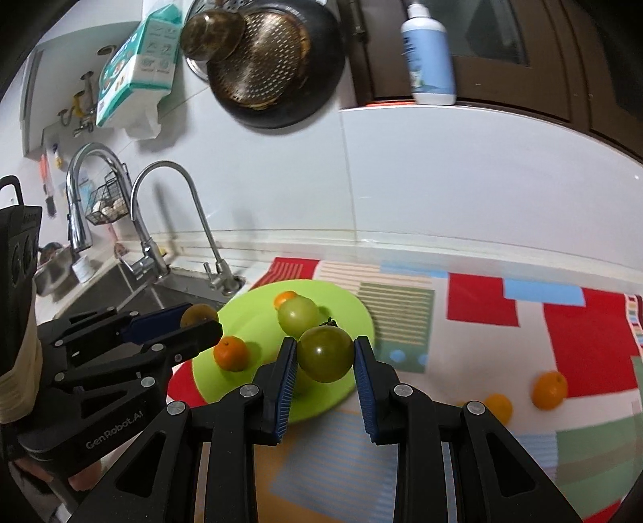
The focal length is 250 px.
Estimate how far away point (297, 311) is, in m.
0.271
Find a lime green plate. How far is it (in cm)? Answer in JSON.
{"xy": [248, 318], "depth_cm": 32.8}
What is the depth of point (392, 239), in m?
0.366
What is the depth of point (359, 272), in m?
0.373
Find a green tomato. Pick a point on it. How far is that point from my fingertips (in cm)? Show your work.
Where the fingertips would meet: pixel (327, 345), depth ~ 12.9 cm
Green tomato: pixel (324, 349), depth ~ 10.7 cm
Ahead = object depth - fingertip depth = 10.7 - 12.9 = -2.2 cm
Right of the fingertips ~ -0.1 cm
Down from the fingertips ~ -0.4 cm
Straight-line distance = sqrt(ahead**2 + right**2 + down**2) = sqrt((-2.2)**2 + (-0.1)**2 + (-0.4)**2) = 2.2 cm
